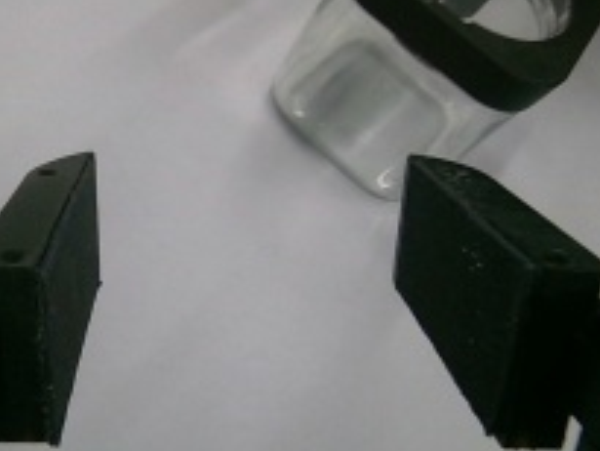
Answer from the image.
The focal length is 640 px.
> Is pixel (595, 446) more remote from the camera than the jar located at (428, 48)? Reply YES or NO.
NO
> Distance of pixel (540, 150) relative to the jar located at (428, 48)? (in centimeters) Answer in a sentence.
In the real scene, the jar located at (428, 48) and pixel (540, 150) are separated by 13.6 cm, point to point.
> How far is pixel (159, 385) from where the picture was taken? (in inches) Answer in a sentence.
Along the camera's viewing axis, pixel (159, 385) is 7.5 in out.
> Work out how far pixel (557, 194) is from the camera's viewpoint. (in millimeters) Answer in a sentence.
Looking through the camera, pixel (557, 194) is about 299 mm away.
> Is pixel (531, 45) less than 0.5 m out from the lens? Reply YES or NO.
YES
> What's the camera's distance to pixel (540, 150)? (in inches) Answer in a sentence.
The z-distance from the camera to pixel (540, 150) is 12.1 in.
